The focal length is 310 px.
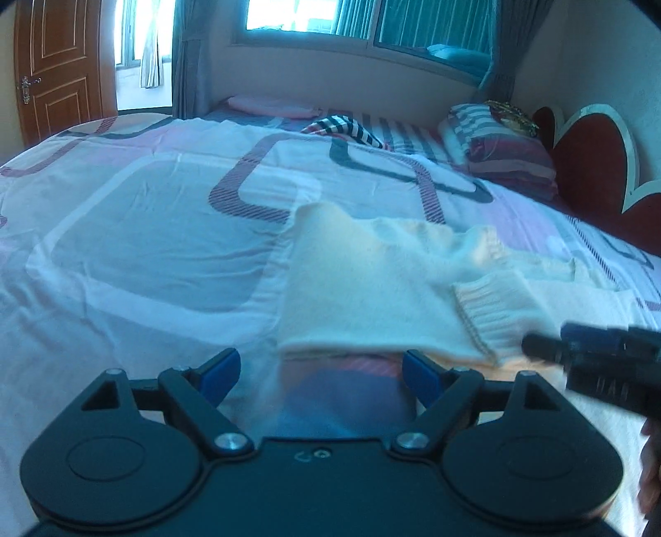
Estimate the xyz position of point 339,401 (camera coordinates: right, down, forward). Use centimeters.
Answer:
(0.8, 6.7, 16.1)

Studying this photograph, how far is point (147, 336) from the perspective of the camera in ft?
0.548

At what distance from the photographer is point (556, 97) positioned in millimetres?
1218

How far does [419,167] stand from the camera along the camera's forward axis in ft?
1.417

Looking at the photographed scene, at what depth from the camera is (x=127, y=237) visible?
22.6 centimetres

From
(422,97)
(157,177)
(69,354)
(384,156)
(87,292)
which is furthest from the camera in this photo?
(422,97)

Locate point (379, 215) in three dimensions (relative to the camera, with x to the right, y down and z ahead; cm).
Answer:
(5.7, -6.8, 31.4)

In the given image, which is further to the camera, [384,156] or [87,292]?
[384,156]

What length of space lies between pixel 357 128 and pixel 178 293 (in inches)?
32.59

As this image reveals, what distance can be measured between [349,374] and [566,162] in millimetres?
1770

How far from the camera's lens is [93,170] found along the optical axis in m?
0.299

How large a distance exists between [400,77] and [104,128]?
170.2 centimetres

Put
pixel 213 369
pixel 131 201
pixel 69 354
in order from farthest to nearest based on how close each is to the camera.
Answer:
pixel 131 201
pixel 69 354
pixel 213 369

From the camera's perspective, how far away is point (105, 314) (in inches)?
6.67

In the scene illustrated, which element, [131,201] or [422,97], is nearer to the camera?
[131,201]

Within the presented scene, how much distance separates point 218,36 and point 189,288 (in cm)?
201.5

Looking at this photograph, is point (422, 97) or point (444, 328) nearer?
point (444, 328)

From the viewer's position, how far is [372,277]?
0.761 feet

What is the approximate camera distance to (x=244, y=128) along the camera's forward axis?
0.456m

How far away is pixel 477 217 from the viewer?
0.351m

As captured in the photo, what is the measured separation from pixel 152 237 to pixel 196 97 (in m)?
1.831

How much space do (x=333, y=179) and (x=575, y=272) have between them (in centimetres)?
33.5

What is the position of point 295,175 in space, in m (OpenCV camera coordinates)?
(-0.034, -0.124, 0.352)
